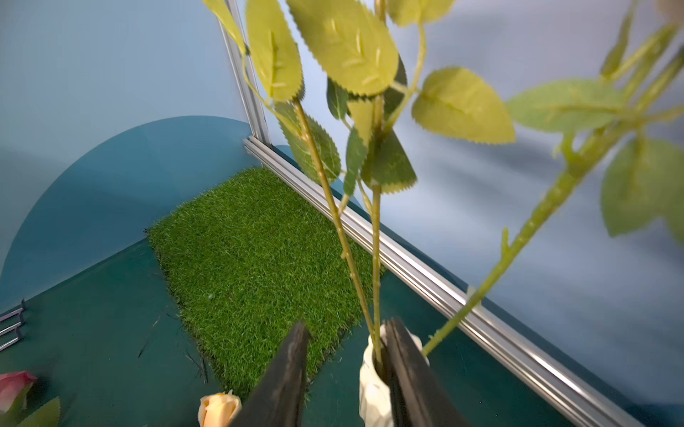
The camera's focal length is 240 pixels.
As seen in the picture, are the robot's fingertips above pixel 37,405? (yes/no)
Yes
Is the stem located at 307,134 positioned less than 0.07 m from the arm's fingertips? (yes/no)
No
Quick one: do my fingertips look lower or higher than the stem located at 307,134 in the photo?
Lower
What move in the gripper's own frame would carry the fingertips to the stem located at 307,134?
Left: 0.020 m / up: 0.061 m / forward: 0.067 m
